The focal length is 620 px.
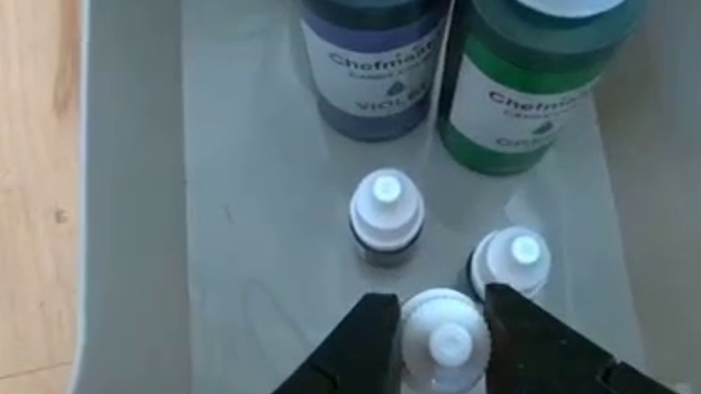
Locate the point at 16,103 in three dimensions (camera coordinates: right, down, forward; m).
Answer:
(-0.101, -0.028, 0.189)

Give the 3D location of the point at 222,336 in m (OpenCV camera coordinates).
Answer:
(-0.034, 0.038, 0.167)

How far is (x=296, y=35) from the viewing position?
0.191 metres

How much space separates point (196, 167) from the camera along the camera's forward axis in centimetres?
18.1

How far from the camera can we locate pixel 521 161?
16.5 centimetres

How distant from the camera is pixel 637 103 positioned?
0.157 m

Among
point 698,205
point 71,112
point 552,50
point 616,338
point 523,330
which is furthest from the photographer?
point 71,112

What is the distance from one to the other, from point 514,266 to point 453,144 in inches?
2.00

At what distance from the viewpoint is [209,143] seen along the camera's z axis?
18.3 cm

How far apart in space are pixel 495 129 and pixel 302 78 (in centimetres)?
6.7

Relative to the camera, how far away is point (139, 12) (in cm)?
16.2

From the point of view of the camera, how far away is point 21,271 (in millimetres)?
176

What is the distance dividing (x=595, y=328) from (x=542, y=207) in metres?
0.036

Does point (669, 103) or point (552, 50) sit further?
point (669, 103)

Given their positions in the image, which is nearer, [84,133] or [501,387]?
[501,387]

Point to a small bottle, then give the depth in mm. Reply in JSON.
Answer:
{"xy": [446, 341], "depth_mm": 92}

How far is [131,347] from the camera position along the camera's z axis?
133 mm

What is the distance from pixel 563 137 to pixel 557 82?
0.065 m
